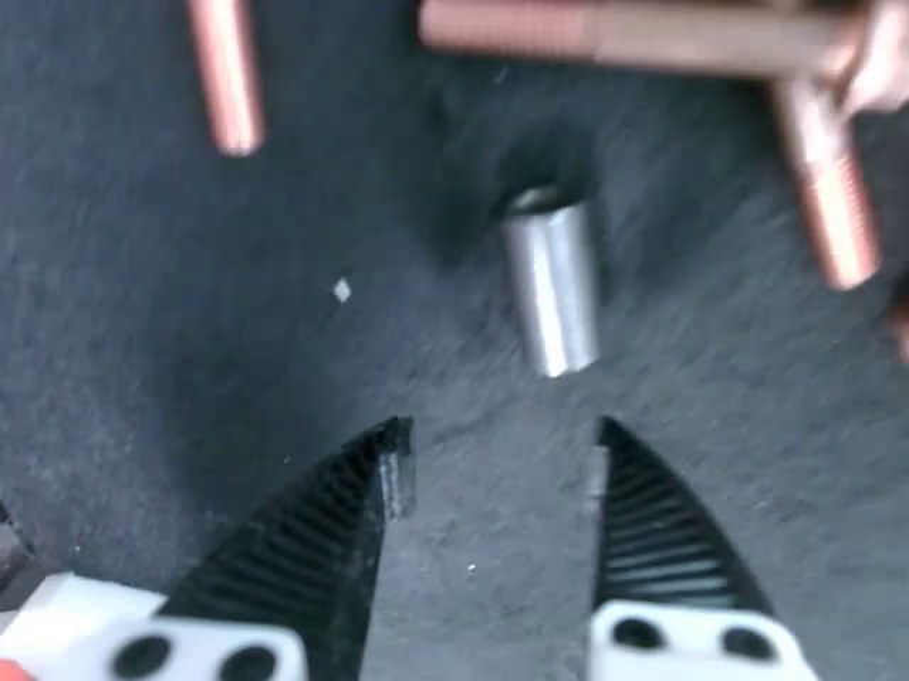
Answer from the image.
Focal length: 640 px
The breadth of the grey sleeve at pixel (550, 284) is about 17 millimetres.
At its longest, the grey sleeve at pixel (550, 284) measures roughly 38 millimetres.
